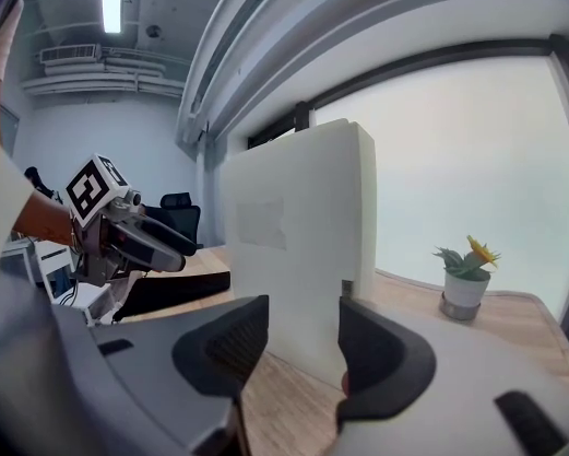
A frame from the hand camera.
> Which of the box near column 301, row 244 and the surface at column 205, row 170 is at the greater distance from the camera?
The more distant is the surface at column 205, row 170.
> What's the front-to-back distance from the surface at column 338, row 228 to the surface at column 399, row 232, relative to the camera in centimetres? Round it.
It's 63 centimeters farther away.
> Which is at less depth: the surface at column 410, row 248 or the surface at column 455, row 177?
That would be the surface at column 455, row 177.
